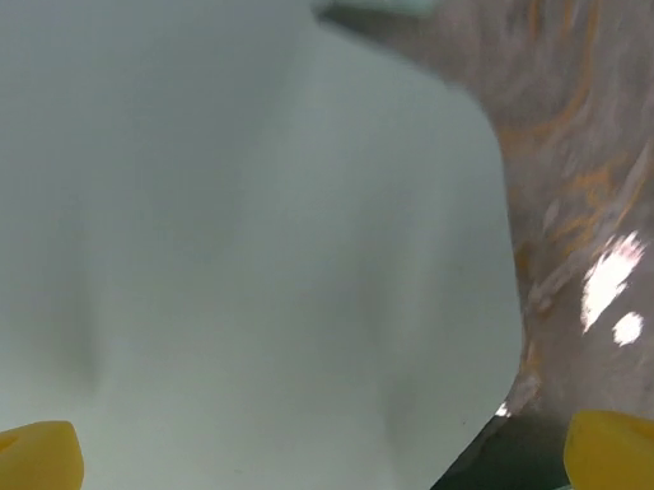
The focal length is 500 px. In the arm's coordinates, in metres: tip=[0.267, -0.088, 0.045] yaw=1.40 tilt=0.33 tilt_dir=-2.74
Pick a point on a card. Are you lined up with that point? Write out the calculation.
Card: at (624, 187)
Where the gripper would land: (344, 371)
Gap right in the image ≈ 0.061 m
Gap up in the image ≈ 0.045 m
Image right, in the arm's axes = (cos(yaw), sin(yaw)) = (cos(1.40), sin(1.40)) = (0.170, 0.985)
Image up, in the arm's axes = (-sin(yaw), cos(yaw)) = (-0.985, 0.170)
Move = gap right × image right + gap up × image up = 0.061 × (0.170, 0.985) + 0.045 × (-0.985, 0.170) = (-0.034, 0.068) m
New position = tip + move = (0.267, -0.088) + (-0.034, 0.068) = (0.233, -0.020) m
Distance to move = √((-0.034)² + 0.068²) = 0.076 m
Lined up (within 0.02 m)? 0.076 ≥ 0.02, so no
